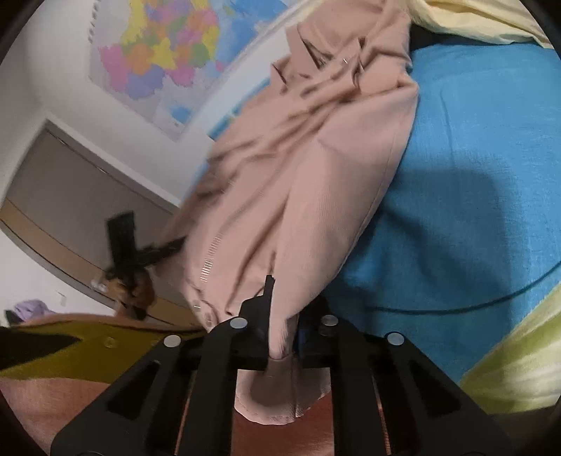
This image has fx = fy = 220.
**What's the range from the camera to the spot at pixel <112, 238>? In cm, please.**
29.4 centimetres

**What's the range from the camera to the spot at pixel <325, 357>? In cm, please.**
6.5 centimetres

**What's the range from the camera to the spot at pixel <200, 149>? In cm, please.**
90.6 centimetres

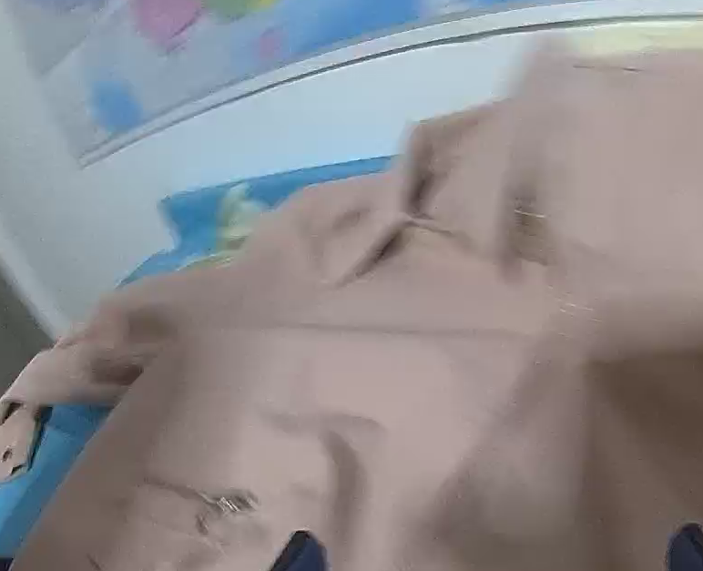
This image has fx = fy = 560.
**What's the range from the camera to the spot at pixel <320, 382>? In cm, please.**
32.0 centimetres

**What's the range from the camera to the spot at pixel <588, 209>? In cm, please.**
23.5 centimetres

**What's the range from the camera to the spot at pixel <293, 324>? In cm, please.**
37.4 centimetres

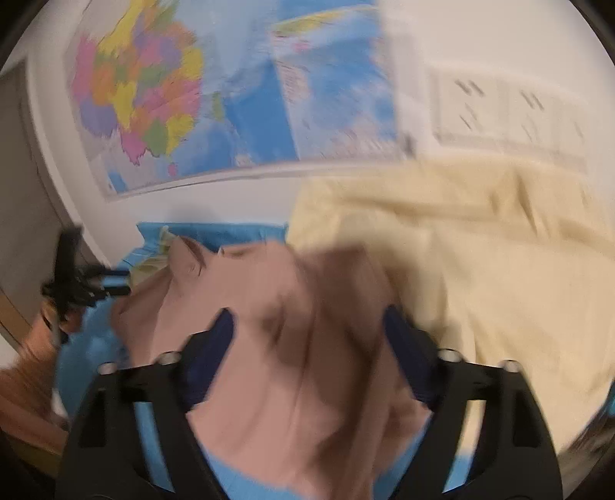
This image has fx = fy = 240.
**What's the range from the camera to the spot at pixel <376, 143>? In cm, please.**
24.5 centimetres

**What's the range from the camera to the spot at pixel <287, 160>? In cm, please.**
30.4 centimetres

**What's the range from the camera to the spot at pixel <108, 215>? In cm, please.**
68.5 centimetres

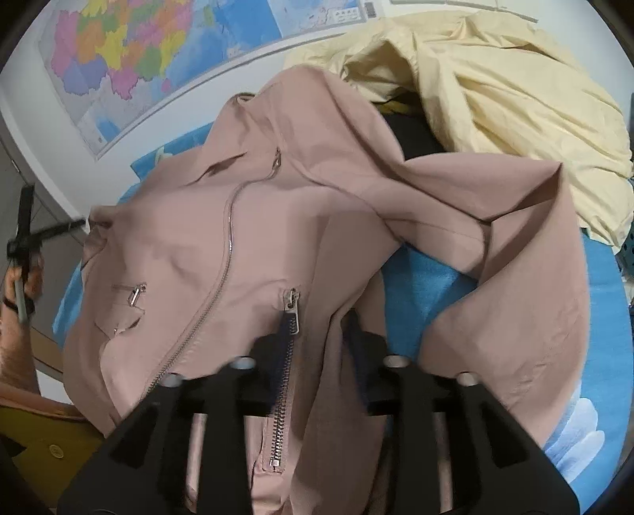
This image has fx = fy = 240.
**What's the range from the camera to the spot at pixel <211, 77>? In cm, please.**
33.8 centimetres

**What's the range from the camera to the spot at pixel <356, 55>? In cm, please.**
17.2 centimetres

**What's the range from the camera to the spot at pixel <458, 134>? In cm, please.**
15.3 centimetres

